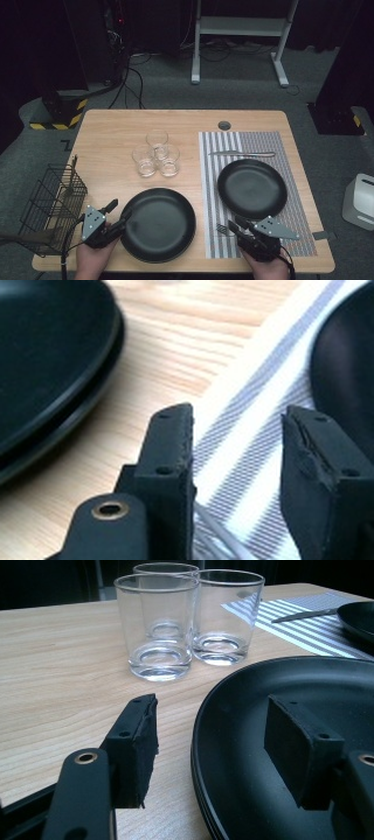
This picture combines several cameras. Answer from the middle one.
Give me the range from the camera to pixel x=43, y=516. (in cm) 18.8cm.
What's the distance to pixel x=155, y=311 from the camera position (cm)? 30.2cm, roughly.
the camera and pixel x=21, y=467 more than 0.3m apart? no
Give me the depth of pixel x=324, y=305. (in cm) 26.8cm from the camera.
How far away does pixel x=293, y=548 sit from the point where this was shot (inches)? Estimated at 6.1in.
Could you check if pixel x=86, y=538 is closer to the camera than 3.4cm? no
